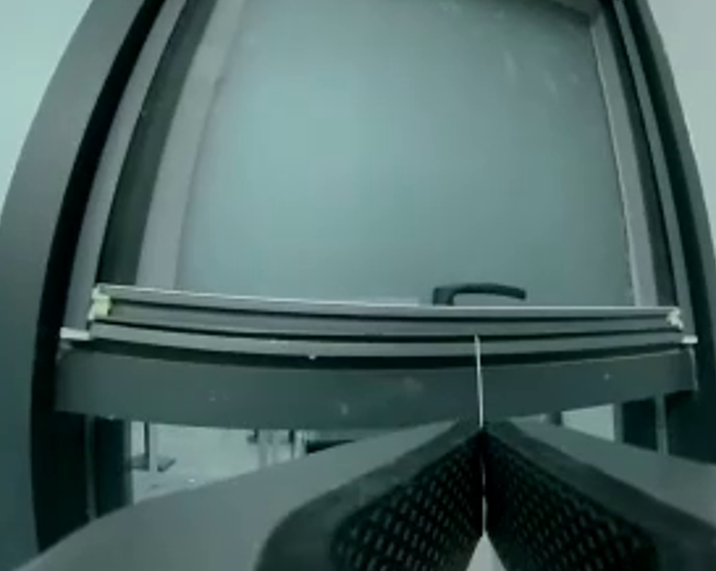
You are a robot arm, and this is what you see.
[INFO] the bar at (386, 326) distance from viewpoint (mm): 441
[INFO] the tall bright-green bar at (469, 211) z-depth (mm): no tall bright-green bar visible
